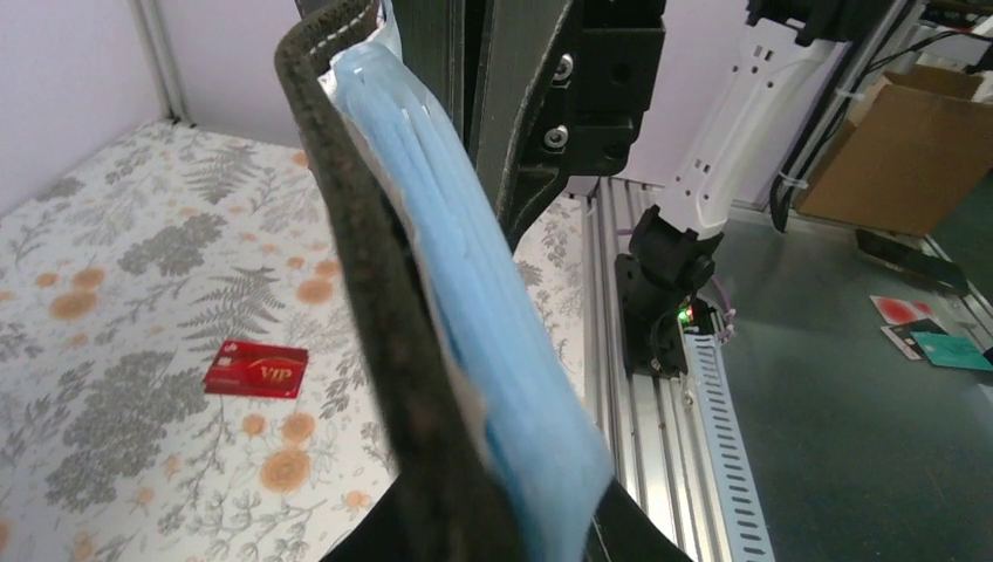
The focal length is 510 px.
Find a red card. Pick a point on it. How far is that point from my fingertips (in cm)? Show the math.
Where the fingertips would meet: pixel (508, 463), depth ≈ 9.5 cm
Red card: pixel (257, 369), depth ≈ 49.7 cm
Ahead = object depth - fingertip depth = 49.7 - 9.5 = 40.2 cm
Right of the fingertips ≈ -24.0 cm
Down from the fingertips ≈ 5.4 cm
Total distance = sqrt(ahead^2 + right^2 + down^2) = sqrt(40.2^2 + (-24.0)^2 + 5.4^2) = 47.1 cm
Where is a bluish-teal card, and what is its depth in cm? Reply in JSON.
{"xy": [950, 350], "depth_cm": 66.3}
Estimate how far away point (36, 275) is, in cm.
54.1
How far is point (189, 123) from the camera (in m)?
0.84
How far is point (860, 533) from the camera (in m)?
0.46
